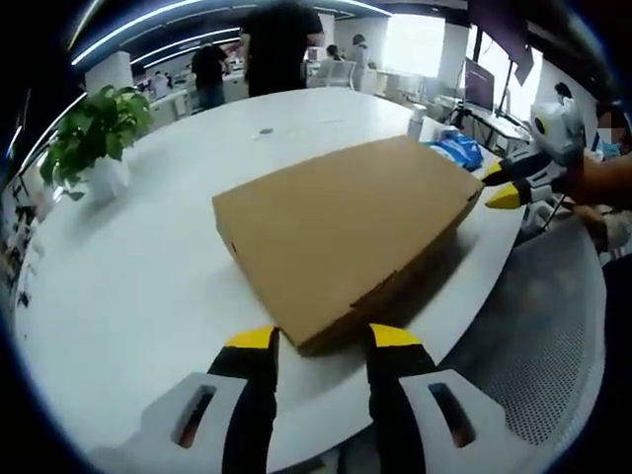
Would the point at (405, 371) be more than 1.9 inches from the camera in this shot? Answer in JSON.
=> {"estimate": true}
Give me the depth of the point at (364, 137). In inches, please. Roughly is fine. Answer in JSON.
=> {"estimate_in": 19}
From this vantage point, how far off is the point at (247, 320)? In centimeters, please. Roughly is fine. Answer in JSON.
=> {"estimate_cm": 19}
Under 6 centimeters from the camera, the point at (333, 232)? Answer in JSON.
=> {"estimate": false}
